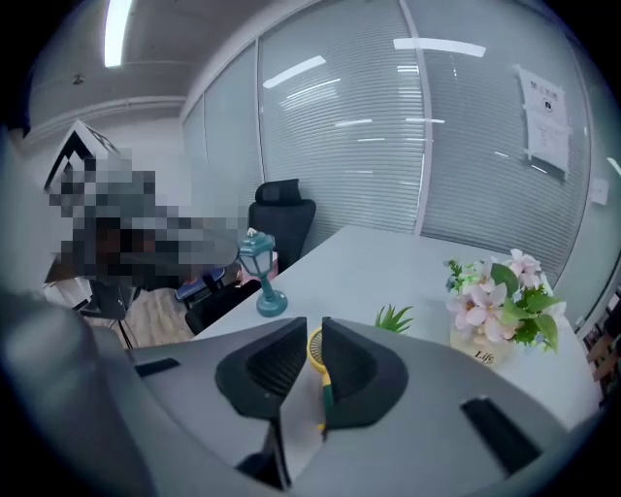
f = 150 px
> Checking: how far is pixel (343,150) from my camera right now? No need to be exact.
About 28 in
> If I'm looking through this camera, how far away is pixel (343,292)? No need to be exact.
About 14 in
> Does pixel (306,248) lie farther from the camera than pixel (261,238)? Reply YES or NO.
YES
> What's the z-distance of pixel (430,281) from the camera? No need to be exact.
About 14 in
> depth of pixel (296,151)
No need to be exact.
About 34 in
